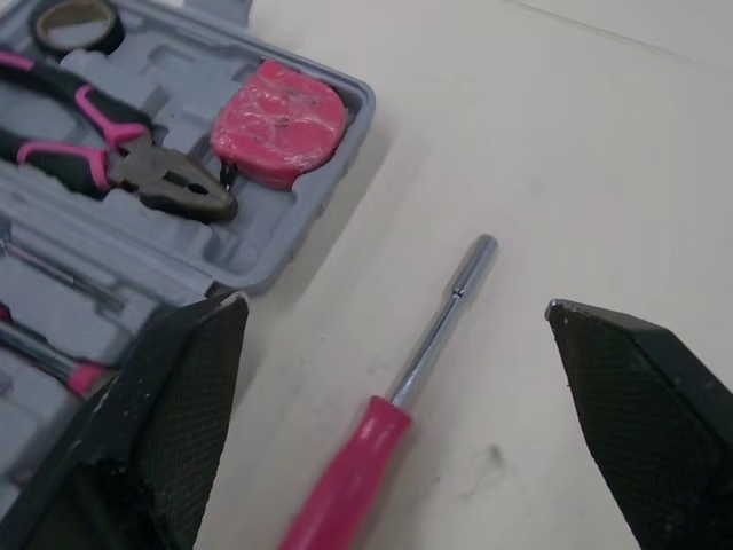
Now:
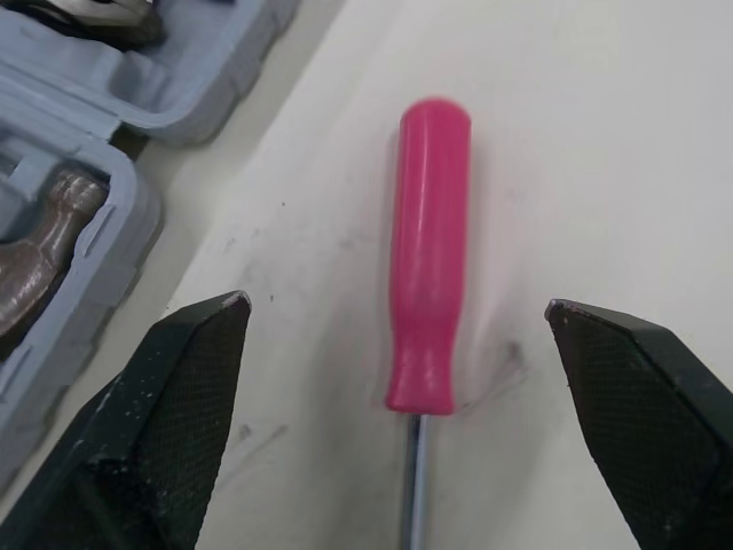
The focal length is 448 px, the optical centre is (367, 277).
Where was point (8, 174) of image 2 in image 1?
[117, 314]
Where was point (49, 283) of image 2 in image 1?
hidden
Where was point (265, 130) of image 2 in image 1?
[310, 285]
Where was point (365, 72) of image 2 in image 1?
[382, 246]
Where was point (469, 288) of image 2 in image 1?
[460, 405]
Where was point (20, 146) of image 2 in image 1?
[129, 293]
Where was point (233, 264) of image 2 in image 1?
[285, 385]
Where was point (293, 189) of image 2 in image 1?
[331, 329]
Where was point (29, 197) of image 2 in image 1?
[134, 332]
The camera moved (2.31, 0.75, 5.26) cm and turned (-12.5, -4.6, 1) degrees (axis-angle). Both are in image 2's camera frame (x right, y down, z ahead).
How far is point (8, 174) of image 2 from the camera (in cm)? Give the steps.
Match in image 1: (117, 314)
Lens distortion: small
Corrected for the turn = (117, 314) rotated by (12.5, 4.6, -1) degrees = (161, 220)
Parallax in x = 161 − 8 = 153 px
Pixels from centre = 161 − 367 = -206 px
Depth = (focal length × move right − pixels from centre × move ahead) ÷ parallax = (448 × 2.31 − (-206) × 5.26) ÷ 153 = (1034.88 − (-1083.56)) ÷ 153 = 2118.44 ÷ 153 = 13.8 cm
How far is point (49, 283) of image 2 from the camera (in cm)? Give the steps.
Match in image 1: hidden, so can't triangulate
Depth ≈ 12.1 cm
